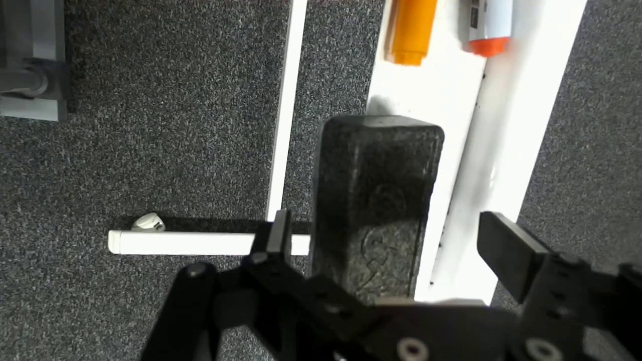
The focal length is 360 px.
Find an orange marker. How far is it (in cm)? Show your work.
Location: (413, 29)
Edges: (393, 30), (431, 33)
Size in pixels = √((431 − 393)² + (33 − 30)²) = 38 px
Real size ≈ 1.8 cm
Depth = focal length × real size / size in pixels = 360 × 1.8 / 38 = 17.1 cm
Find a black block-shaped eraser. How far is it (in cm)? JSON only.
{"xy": [379, 175], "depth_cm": 15.1}
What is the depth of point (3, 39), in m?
0.65
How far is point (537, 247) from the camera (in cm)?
13.0
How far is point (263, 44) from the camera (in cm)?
81.7
